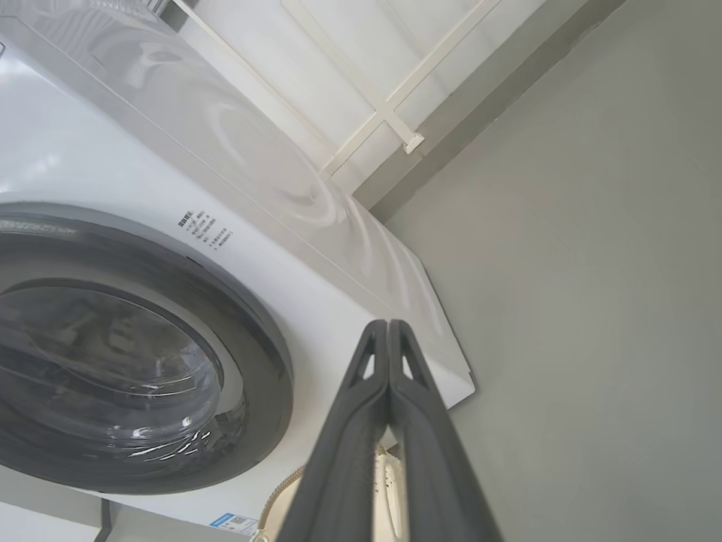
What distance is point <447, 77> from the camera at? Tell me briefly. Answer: The depth of point <447, 77> is 129 cm.
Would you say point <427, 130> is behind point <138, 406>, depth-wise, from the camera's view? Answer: Yes.
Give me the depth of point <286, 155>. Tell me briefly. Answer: From the viewpoint of this photo, point <286, 155> is 68 cm away.
